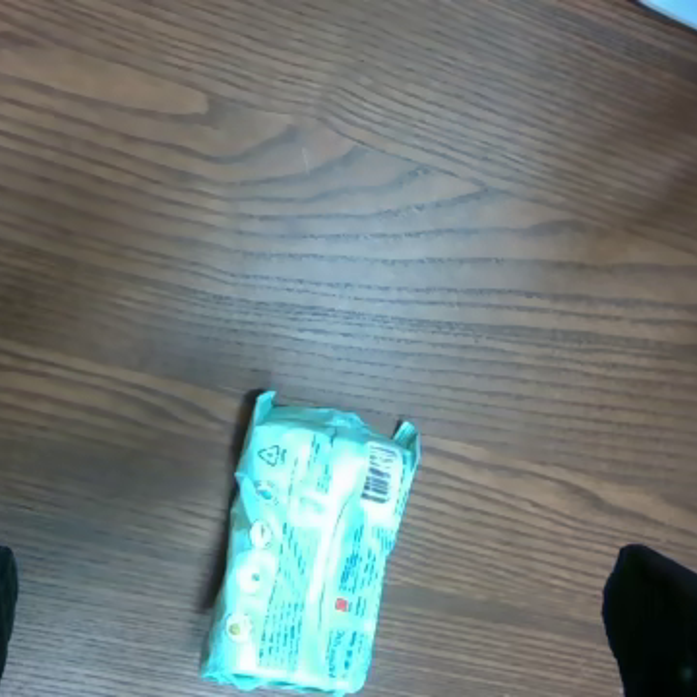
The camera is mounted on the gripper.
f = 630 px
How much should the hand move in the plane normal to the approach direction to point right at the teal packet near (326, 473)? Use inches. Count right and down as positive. [0.4, 3.6]
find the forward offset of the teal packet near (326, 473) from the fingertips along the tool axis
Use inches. 5.8
